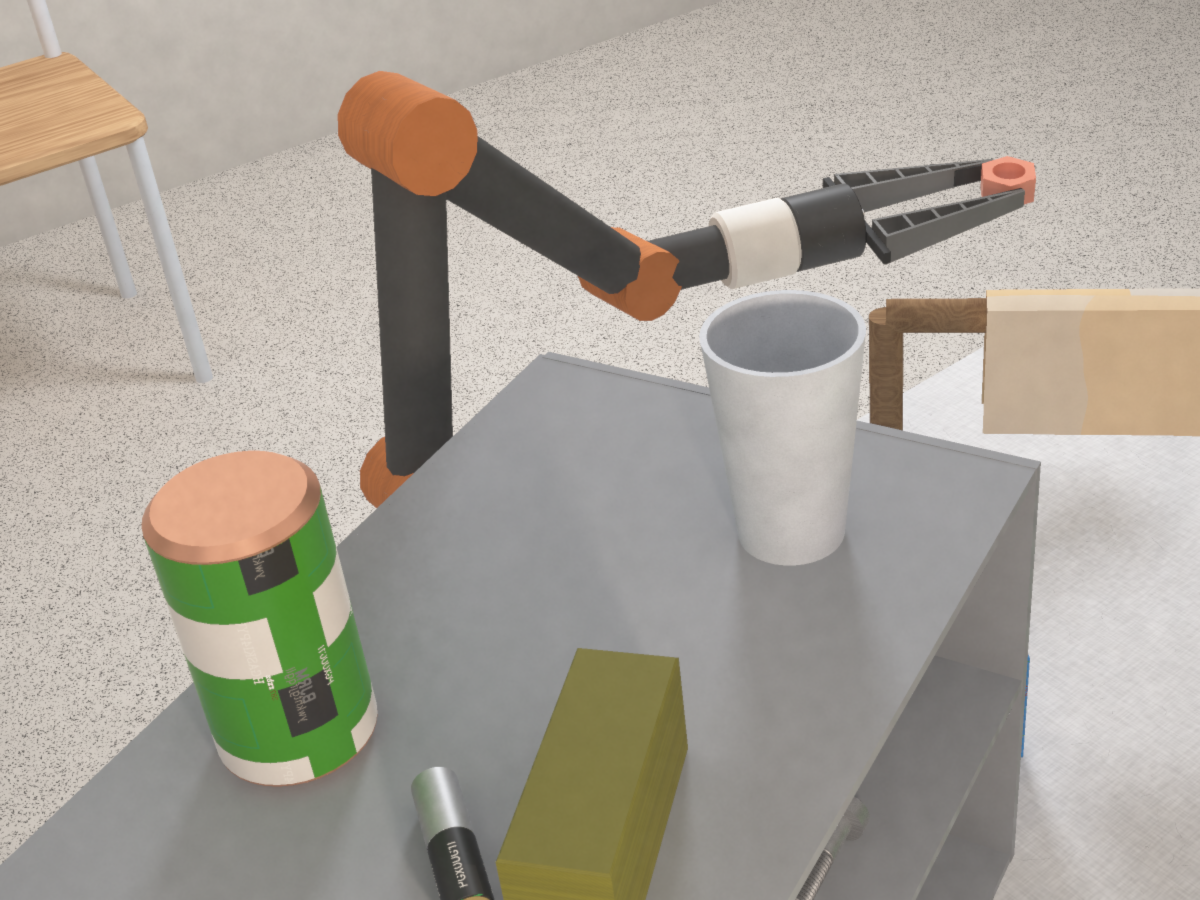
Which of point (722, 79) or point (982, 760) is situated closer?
point (982, 760)

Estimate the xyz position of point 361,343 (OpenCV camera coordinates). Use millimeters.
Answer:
(-402, -179, 2667)

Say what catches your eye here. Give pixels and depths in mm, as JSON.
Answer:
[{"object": "nut", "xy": [1008, 177], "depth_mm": 1216}, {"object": "battery", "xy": [449, 836], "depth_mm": 572}]

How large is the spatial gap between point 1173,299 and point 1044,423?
0.109 metres

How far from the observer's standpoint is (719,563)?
71.1 cm

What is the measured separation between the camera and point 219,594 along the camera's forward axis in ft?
1.852

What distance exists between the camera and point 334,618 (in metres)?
0.598

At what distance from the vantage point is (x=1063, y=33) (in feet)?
11.275

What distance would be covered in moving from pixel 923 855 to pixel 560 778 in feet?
0.855

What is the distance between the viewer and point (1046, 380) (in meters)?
0.975

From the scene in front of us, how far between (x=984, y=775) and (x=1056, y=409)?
0.244m

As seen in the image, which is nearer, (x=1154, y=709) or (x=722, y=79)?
(x=1154, y=709)

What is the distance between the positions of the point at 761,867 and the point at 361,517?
5.716 ft

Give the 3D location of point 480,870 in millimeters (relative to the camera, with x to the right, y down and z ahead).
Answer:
(-42, 149, 562)

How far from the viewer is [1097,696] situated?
3.280ft

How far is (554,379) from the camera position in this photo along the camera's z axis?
0.851 m

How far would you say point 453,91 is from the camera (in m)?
3.527

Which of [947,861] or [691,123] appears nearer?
[947,861]
